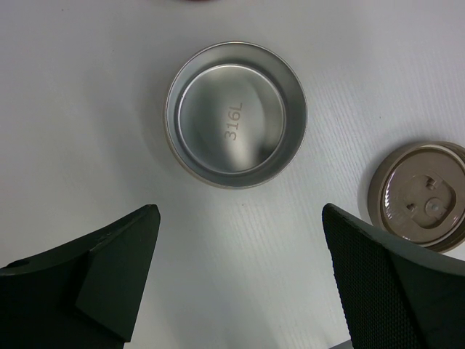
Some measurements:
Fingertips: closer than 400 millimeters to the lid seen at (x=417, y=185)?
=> yes
